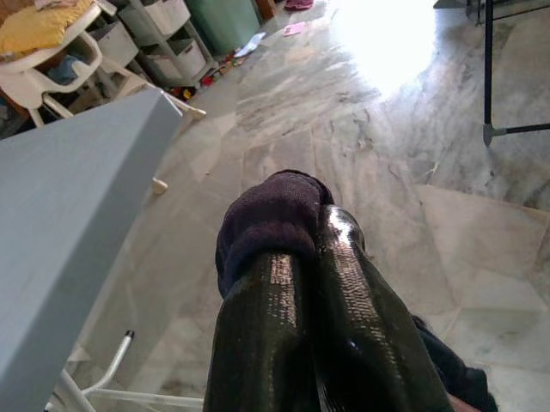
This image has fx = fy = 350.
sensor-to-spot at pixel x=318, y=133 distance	141.8 cm.
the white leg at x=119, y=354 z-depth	108.4 cm.
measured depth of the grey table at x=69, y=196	38.0 cm.
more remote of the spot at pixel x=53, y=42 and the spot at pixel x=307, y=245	The spot at pixel x=53, y=42.
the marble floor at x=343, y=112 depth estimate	143.5 cm.
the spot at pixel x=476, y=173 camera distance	104.3 cm.
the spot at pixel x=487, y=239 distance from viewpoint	91.7 cm.
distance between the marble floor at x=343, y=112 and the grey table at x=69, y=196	123.2 cm.
